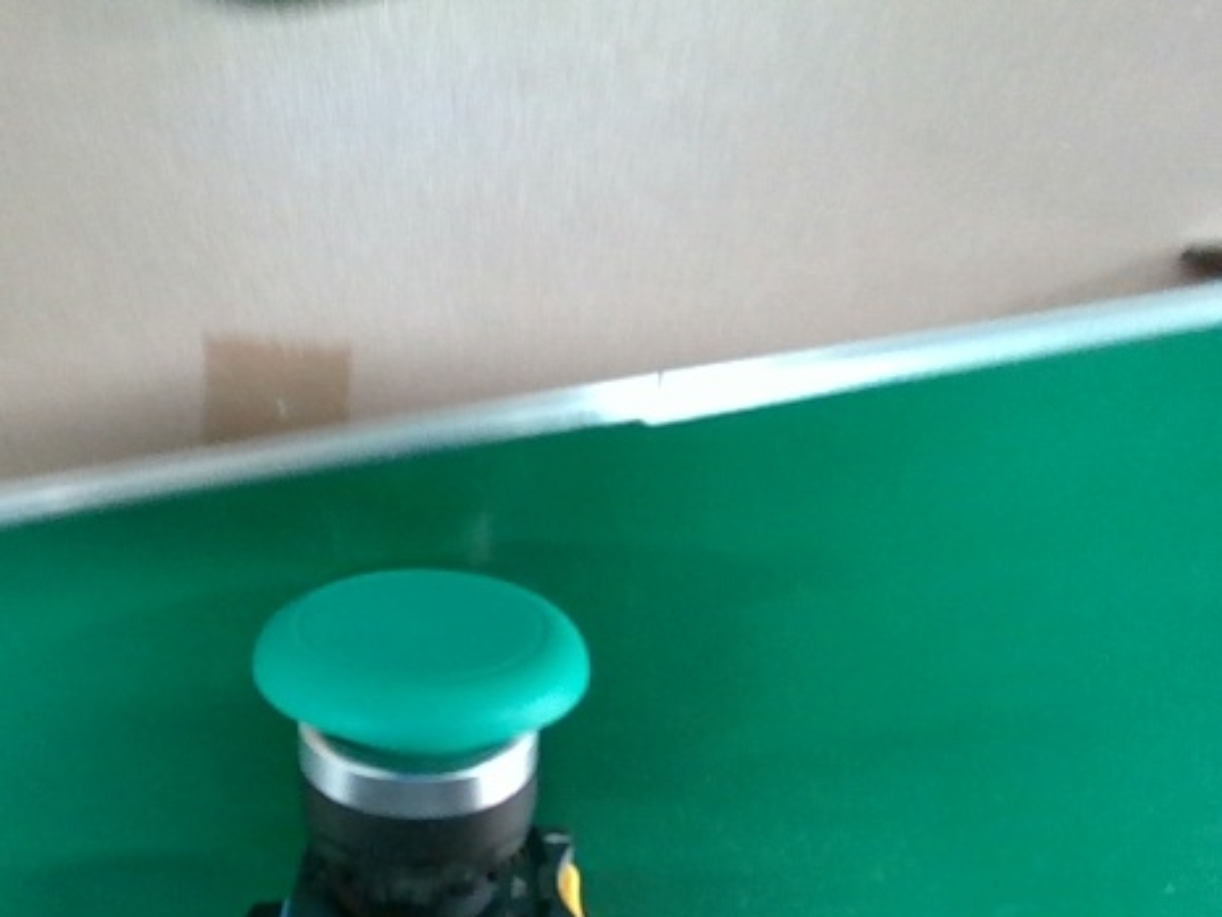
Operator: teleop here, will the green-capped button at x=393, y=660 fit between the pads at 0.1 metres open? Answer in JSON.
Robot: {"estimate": true}
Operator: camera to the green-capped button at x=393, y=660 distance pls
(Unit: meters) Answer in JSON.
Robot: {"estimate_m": 0.13}
